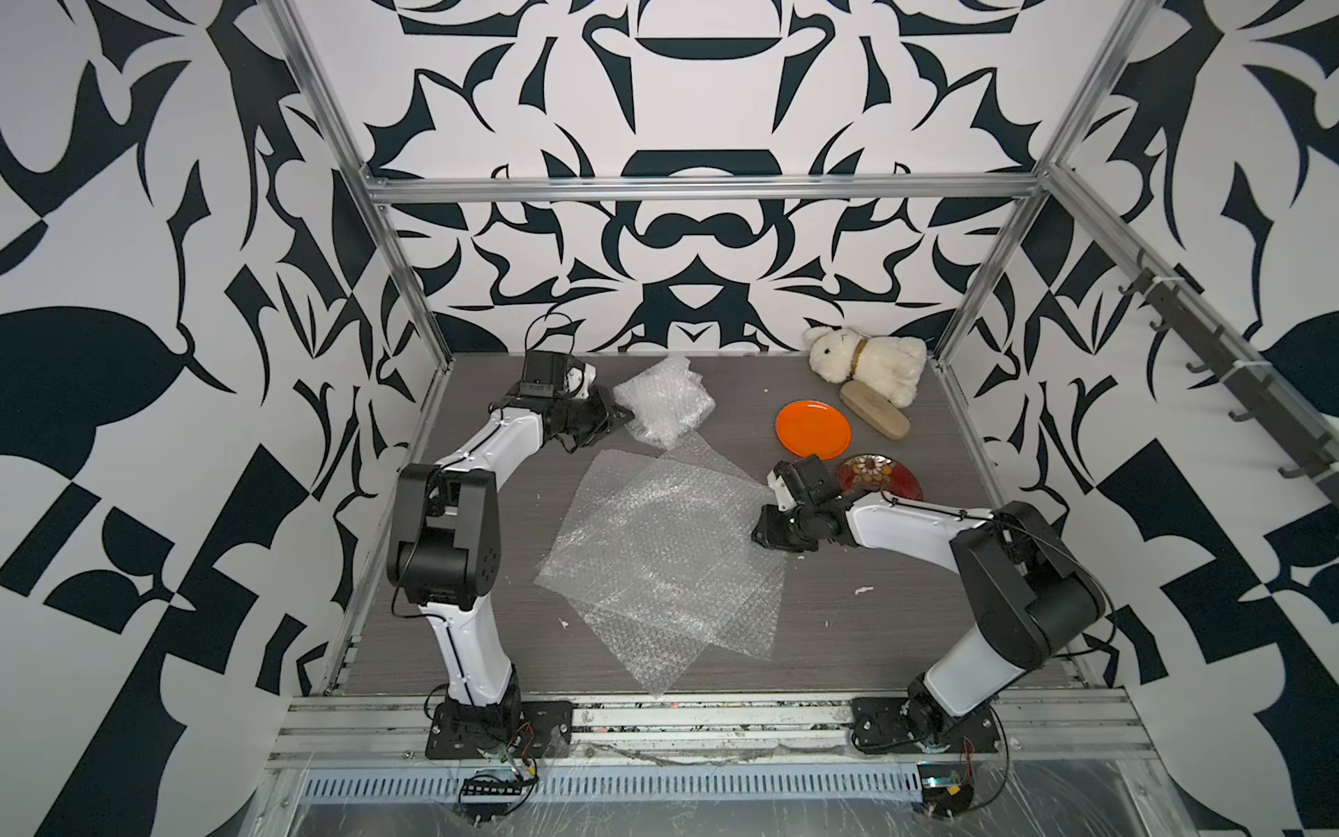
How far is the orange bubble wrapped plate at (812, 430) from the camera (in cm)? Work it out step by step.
Edge pixels: (775, 430), (850, 430)
Actual size: about 15.3 cm
Apparent size = 850 - 775 = 75 px
Focal length: about 530 px
Depth = focal length * actual size / apparent size = 530 * 15.3 / 75 = 108.1 cm
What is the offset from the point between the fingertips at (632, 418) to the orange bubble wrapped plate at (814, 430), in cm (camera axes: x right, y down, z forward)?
36.3, 2.7, 14.4
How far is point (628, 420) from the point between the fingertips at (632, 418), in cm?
2.6
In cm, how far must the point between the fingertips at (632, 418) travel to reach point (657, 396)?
6.0
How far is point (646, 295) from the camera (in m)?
1.149
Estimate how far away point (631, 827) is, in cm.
68.9
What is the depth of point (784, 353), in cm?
126.9
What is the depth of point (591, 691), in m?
0.793
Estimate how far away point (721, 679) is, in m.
0.807
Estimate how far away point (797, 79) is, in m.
0.821
